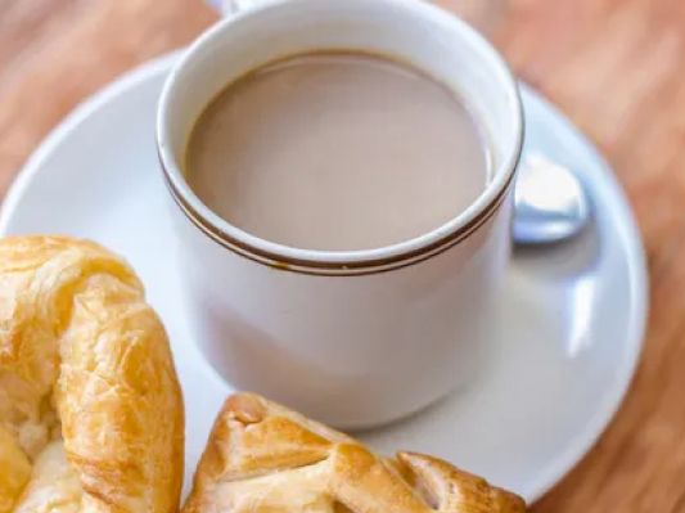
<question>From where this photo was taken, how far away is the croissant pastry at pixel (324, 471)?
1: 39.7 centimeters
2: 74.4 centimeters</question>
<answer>1</answer>
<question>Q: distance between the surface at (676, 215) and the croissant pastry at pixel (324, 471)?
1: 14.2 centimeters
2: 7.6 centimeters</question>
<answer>1</answer>
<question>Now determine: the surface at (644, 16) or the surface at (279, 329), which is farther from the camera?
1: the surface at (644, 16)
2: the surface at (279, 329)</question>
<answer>1</answer>
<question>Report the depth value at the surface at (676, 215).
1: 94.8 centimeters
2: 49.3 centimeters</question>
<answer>2</answer>
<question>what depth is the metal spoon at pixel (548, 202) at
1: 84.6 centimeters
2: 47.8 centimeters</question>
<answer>2</answer>
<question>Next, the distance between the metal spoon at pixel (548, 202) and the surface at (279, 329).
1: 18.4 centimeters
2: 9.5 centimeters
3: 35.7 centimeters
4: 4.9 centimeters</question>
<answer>2</answer>
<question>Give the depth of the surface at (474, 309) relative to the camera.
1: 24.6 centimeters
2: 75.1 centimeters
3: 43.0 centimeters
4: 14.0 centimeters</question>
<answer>3</answer>
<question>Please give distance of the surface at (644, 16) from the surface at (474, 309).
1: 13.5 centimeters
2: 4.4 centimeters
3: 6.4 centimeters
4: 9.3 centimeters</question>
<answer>1</answer>
